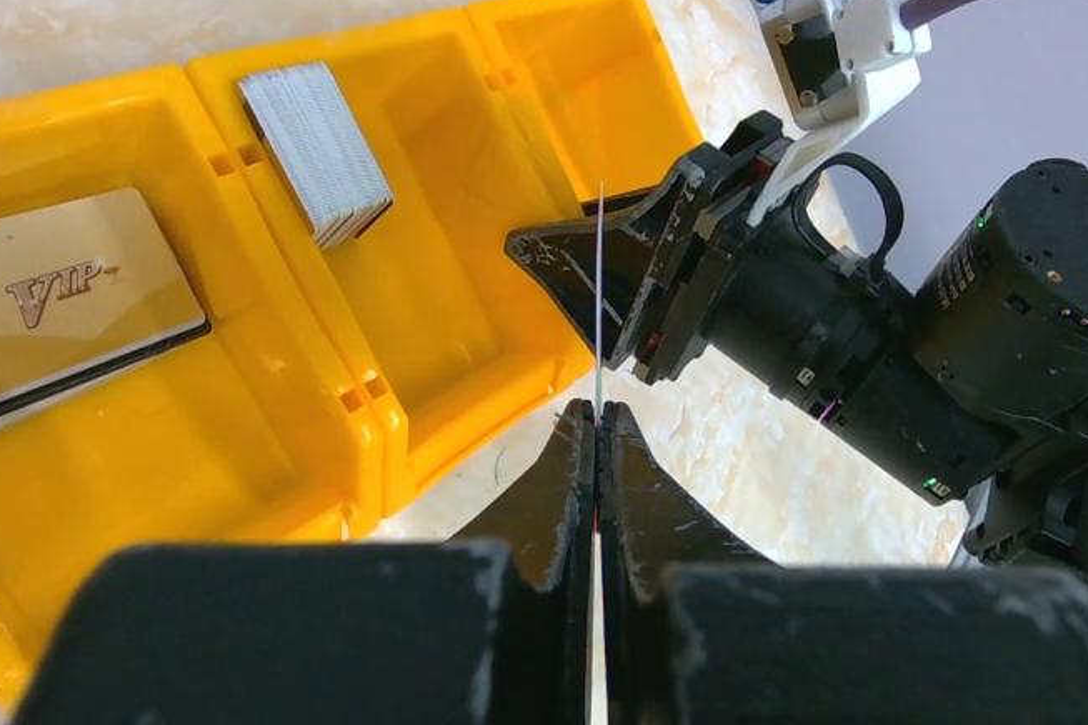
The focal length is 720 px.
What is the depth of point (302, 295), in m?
0.242
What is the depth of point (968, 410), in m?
0.217
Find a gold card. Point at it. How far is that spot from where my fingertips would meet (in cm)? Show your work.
Where the fingertips would meet: pixel (600, 419), depth ≈ 14.9 cm
Gold card: pixel (30, 295), depth ≈ 23.3 cm
Ahead = object depth - fingertip depth = 23.3 - 14.9 = 8.4 cm
Right of the fingertips ≈ -18.6 cm
Down from the fingertips ≈ -2.9 cm
Distance = √(ahead² + right² + down²) = √(8.4² + (-18.6)² + (-2.9)²) = 20.6 cm
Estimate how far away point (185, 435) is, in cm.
27.7
